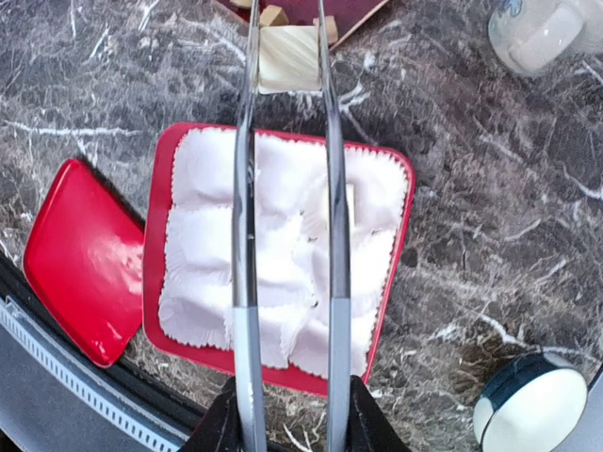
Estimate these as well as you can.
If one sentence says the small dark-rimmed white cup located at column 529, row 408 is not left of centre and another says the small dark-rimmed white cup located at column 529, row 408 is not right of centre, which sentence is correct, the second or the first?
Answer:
The first.
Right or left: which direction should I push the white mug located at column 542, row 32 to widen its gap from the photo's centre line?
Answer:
Right.
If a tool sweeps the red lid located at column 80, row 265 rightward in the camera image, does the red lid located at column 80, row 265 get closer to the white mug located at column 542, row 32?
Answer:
Yes.
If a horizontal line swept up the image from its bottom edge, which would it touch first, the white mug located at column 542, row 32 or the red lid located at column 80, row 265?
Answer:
The red lid.
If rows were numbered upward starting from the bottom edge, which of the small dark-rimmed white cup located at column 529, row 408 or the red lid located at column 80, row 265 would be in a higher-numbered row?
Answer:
The red lid.
